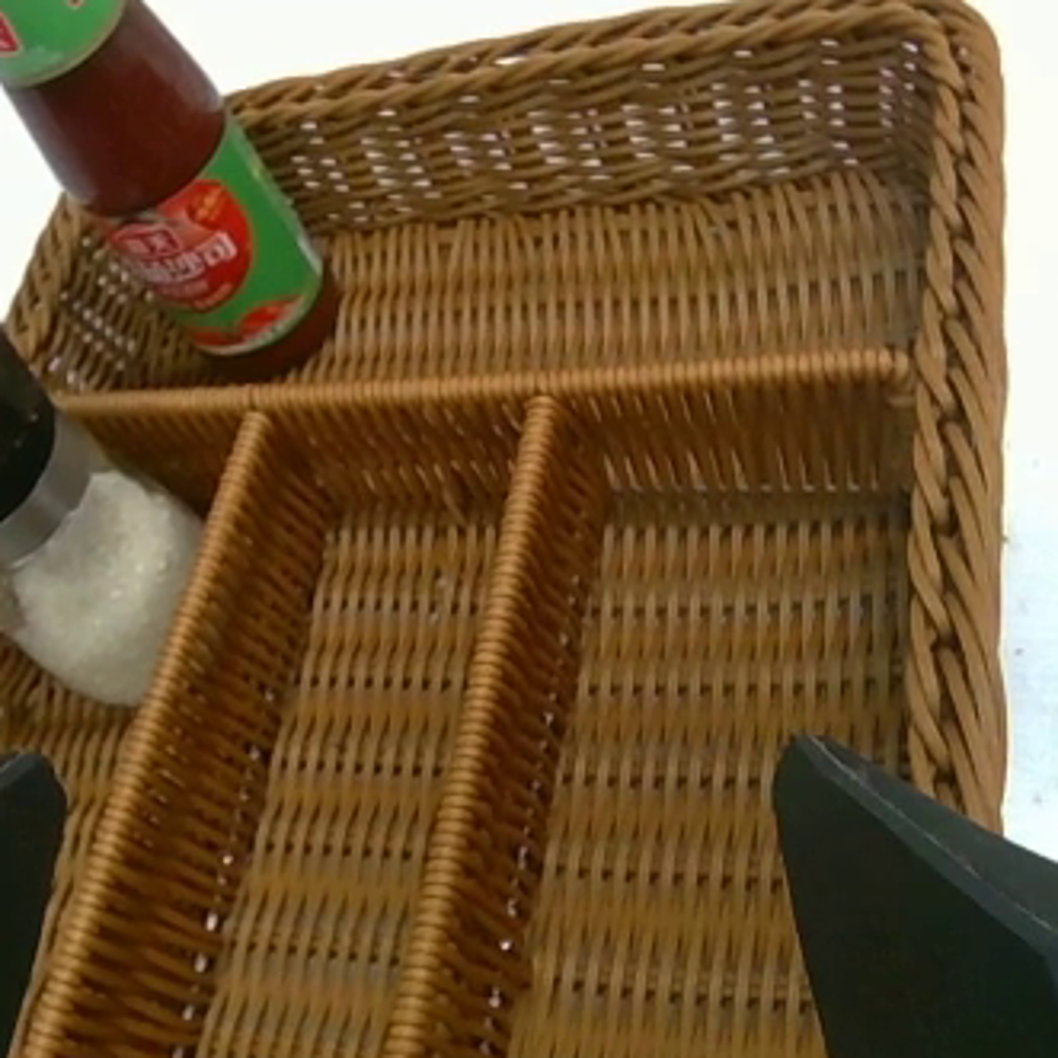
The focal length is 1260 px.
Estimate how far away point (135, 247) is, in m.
0.367
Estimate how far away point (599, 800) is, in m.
0.309
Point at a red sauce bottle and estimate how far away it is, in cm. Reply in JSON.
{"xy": [126, 119], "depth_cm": 33.3}
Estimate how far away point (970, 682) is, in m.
0.237
